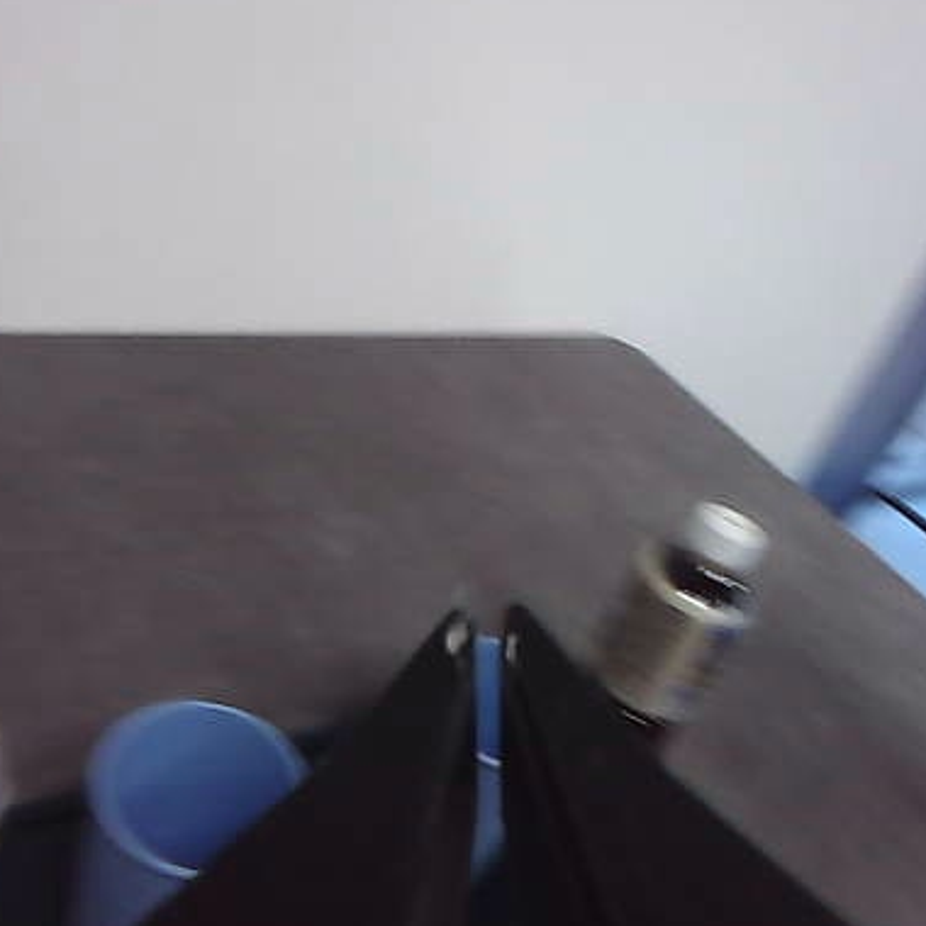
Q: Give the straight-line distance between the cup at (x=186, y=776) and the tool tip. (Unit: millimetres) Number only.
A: 402
